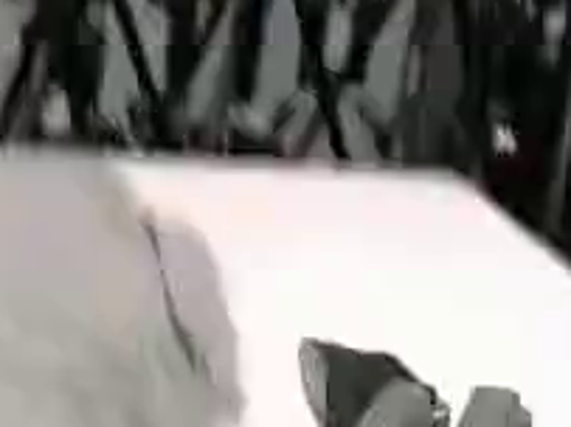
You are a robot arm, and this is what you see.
(1) Work out how far pixel (406, 321) is from the camera's viewpoint.
Solution: ~19.4 in.
(2) Guess how far pixel (322, 29) is from the lens.
Solution: ~57.3 in.
(3) Pick the nearer of pixel (85, 63) and pixel (482, 271).
Solution: Pixel (482, 271).
(4) Judging from the image, how far is pixel (549, 133) from pixel (406, 321)?
Solution: ~41.8 in.
